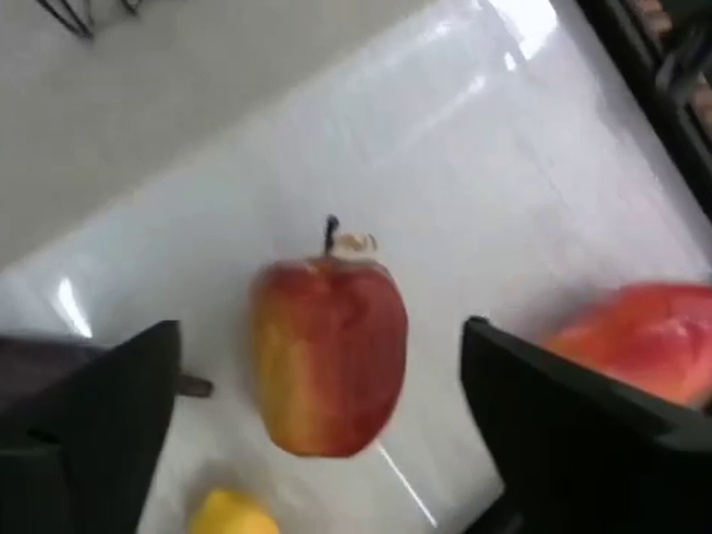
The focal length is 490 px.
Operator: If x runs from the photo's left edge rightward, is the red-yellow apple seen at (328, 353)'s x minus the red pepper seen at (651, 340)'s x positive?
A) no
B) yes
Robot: A)
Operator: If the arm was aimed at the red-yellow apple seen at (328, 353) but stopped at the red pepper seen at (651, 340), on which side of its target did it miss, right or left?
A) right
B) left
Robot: A)
